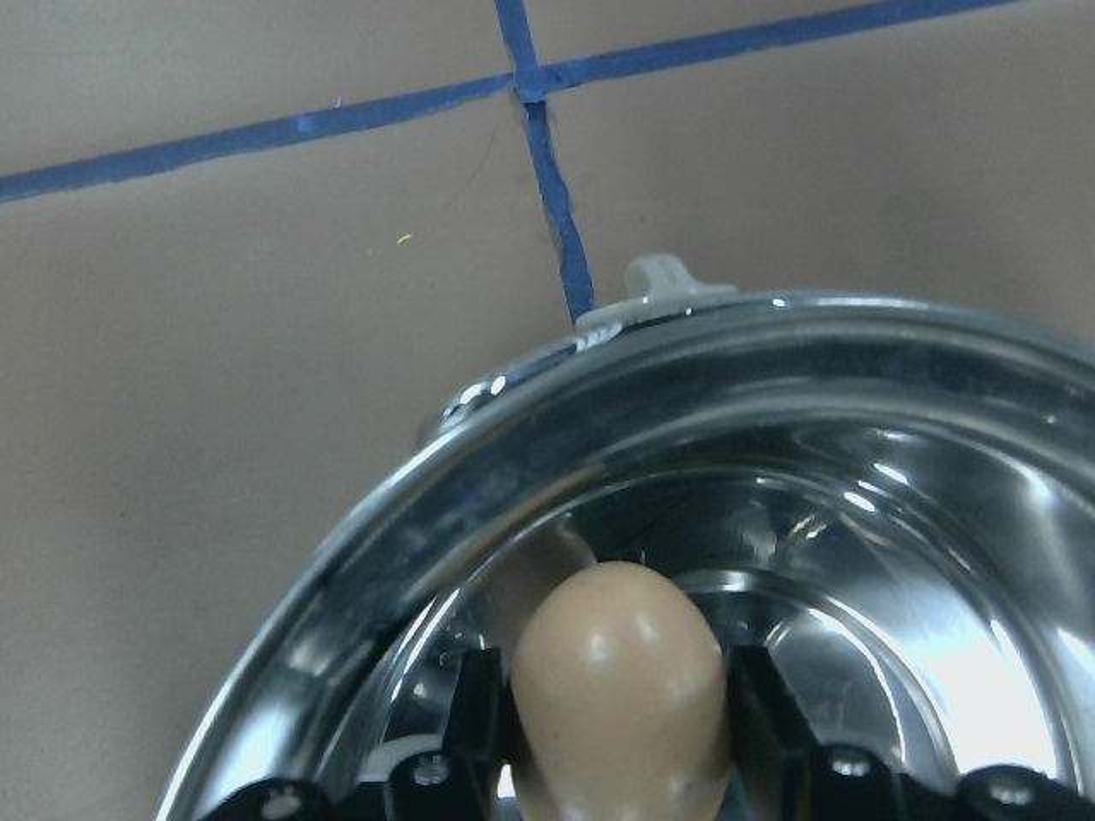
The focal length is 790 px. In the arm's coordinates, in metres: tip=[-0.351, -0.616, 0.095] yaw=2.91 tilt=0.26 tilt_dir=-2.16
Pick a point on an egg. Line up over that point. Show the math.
Egg: at (618, 676)
Going straight down, the gripper lands at: (613, 697)
Offset right in the picture ≈ -0.003 m
Offset up in the picture ≈ 0.010 m
Picture right, in the arm's axes = (cos(yaw), sin(yaw)) = (cos(2.91), sin(2.91)) = (-0.973, 0.230)
Picture up, in the arm's axes = (-sin(yaw), cos(yaw)) = (-0.230, -0.973)
Move = offset right · picture right + offset up · picture up = -0.003 · (-0.973, 0.230) + 0.010 · (-0.230, -0.973) = (0.001, -0.010) m
New position = tip + move = (-0.351, -0.616) + (0.001, -0.010) = (-0.350, -0.626) m
Length of the move = √(0.001² + (-0.010)²) = 0.010 m
Lined up already (within 0.02 m)? 0.010 < 0.02, so yes
